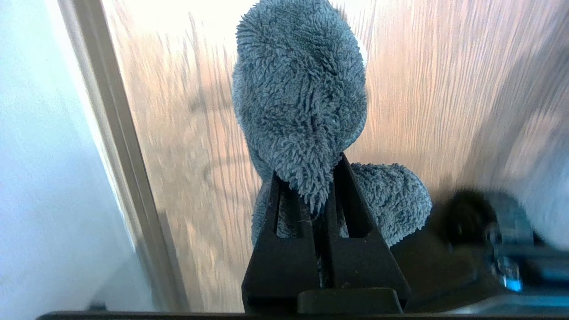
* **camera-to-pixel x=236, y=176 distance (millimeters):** 531
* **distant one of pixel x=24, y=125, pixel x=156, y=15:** pixel x=156, y=15
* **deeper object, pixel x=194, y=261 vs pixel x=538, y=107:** pixel x=194, y=261
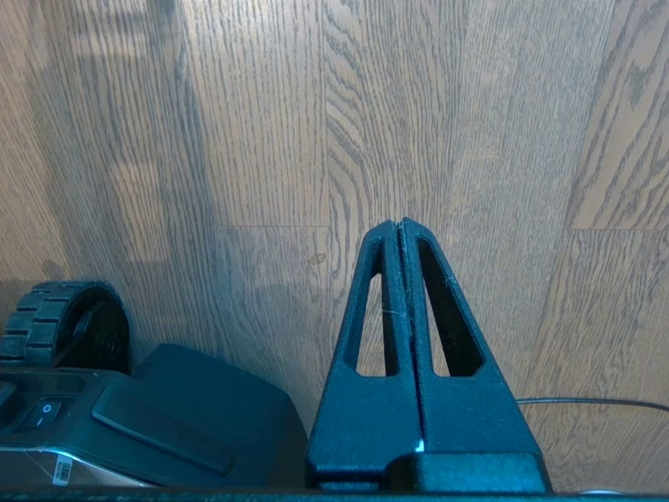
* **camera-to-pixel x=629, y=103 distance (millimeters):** 397
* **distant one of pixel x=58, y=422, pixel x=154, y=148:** pixel x=154, y=148
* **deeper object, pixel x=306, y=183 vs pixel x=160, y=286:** pixel x=160, y=286
